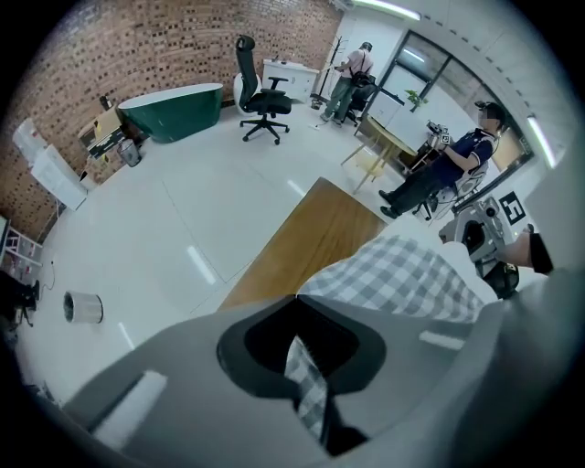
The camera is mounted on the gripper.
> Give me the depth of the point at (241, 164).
1202 mm.
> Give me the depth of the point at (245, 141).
1333 mm.
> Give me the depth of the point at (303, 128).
1711 mm.
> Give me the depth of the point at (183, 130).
1181 mm.
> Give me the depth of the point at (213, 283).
807 mm.
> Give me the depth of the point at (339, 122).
2161 mm.
